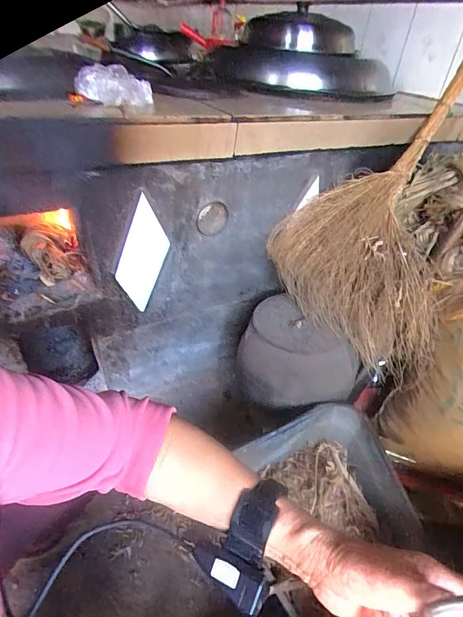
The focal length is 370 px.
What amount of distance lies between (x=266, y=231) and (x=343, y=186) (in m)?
0.23

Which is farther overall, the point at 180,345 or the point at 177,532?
the point at 180,345

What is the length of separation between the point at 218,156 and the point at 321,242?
0.34m

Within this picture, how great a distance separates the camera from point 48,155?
23.90 inches

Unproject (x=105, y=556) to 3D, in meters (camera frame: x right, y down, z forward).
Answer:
(-0.280, 0.552, 0.818)

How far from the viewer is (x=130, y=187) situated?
0.72 meters

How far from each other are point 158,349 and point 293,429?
0.46m

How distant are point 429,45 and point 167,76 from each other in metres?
0.82

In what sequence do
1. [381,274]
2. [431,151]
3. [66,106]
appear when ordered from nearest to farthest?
1. [66,106]
2. [381,274]
3. [431,151]

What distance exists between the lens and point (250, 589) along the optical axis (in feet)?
1.01

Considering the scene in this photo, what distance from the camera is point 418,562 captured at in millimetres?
289

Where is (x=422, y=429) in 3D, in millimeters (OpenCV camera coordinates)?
(503, 317, 967)

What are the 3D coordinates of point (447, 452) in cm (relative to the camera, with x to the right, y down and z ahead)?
(54.1, 36.1, 92.2)

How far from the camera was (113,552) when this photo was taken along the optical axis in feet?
2.71

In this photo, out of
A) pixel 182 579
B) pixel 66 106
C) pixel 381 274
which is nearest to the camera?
pixel 66 106

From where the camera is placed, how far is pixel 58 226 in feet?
3.03

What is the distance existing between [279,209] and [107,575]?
0.95m

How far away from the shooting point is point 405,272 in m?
0.94

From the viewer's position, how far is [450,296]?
0.91 m

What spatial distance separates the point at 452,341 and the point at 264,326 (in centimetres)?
46.5

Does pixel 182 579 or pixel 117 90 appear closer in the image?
pixel 117 90

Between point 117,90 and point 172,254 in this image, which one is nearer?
point 117,90

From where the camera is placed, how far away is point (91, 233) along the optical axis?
2.387ft
